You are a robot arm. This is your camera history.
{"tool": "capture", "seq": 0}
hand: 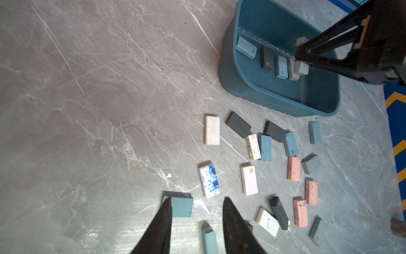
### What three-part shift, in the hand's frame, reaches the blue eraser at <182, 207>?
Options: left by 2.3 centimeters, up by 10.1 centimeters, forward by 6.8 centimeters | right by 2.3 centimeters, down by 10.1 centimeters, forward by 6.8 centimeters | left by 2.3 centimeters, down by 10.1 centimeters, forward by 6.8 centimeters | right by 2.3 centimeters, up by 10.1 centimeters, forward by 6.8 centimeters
left by 2.3 centimeters, down by 10.1 centimeters, forward by 6.8 centimeters

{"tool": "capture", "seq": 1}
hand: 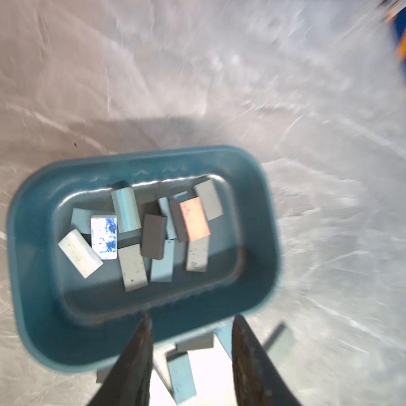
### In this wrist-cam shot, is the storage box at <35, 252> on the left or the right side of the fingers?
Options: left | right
left

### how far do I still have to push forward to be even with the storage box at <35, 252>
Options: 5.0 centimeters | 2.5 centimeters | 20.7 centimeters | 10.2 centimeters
10.2 centimeters

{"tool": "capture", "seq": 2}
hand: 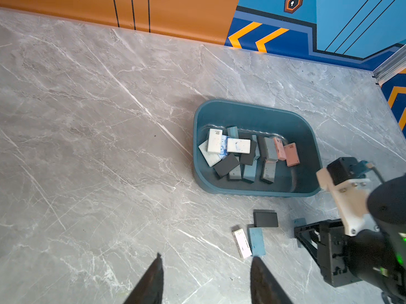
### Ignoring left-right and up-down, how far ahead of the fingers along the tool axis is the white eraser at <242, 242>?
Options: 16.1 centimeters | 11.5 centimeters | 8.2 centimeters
16.1 centimeters

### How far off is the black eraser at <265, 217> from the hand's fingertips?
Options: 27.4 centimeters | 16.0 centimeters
27.4 centimeters

